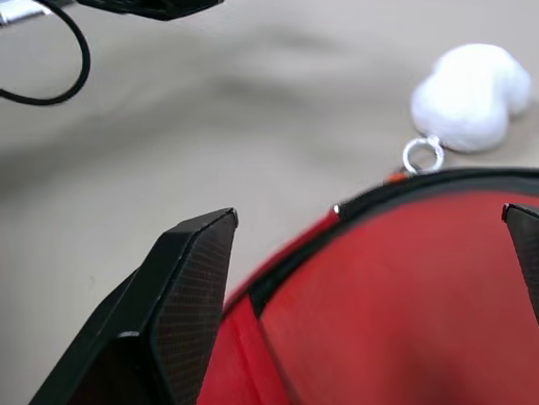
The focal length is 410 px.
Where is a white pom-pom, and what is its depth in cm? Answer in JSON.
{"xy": [477, 86], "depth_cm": 23.7}
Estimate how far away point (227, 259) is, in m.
0.099
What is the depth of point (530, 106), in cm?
28.3
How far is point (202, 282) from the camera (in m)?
0.079
